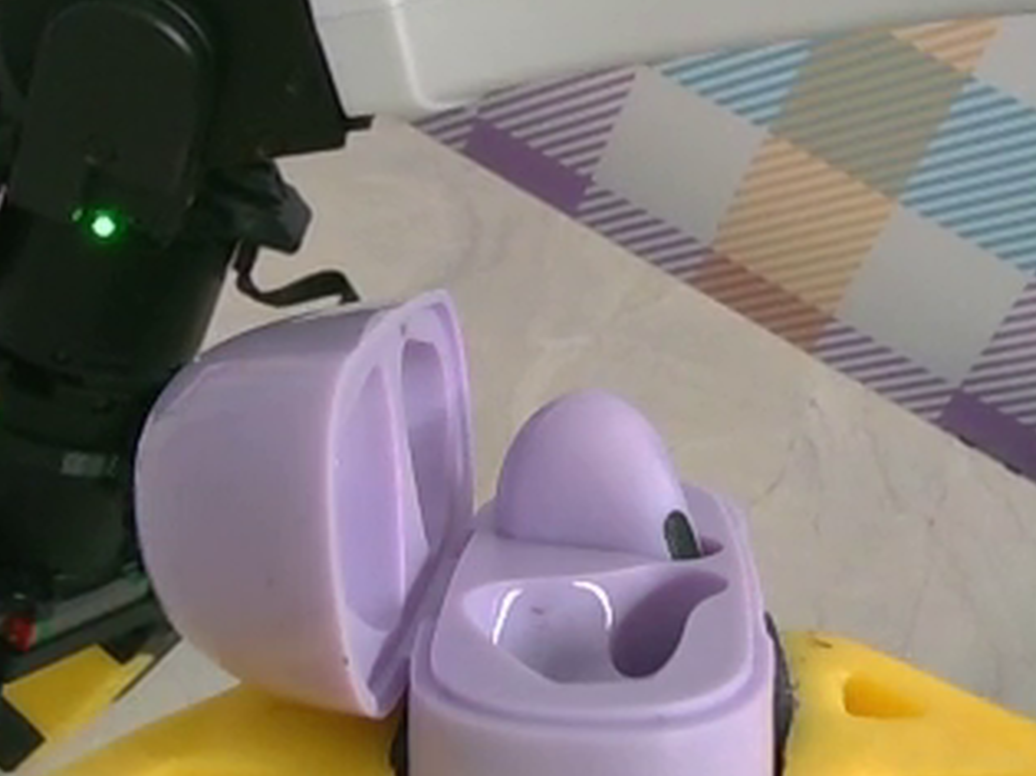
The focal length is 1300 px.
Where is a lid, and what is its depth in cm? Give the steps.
Pixel: (304, 468)
Edge pixels: (304, 320), (304, 702)
Apparent size = 702 - 320 = 382 px
Physical size ~ 2.3 cm
Distance from the camera = focal length * physical size / apparent size = 1300 * 2.3 / 382 = 7.8 cm
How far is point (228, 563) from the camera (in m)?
0.076
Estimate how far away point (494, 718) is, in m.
0.068
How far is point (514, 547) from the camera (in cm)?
8.7
